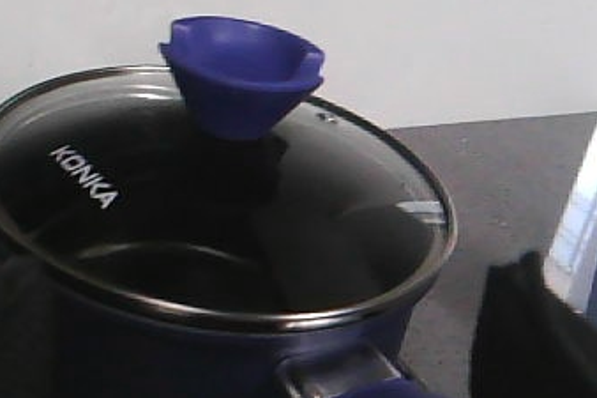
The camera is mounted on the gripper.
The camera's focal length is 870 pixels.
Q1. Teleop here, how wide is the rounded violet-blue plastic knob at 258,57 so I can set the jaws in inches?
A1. roughly 1.8 inches

